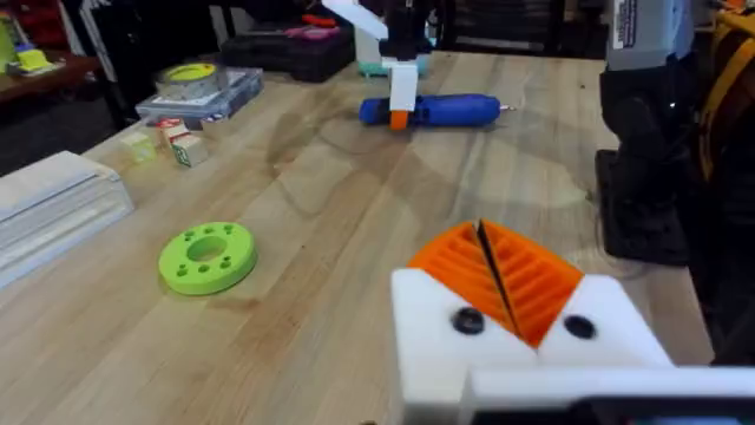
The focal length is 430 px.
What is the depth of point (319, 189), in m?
0.522
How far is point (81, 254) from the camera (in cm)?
44.6
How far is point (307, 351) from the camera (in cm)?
33.9
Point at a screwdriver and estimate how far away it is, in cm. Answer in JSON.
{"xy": [450, 110], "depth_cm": 61.1}
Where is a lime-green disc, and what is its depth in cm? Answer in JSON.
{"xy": [208, 257], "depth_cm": 42.7}
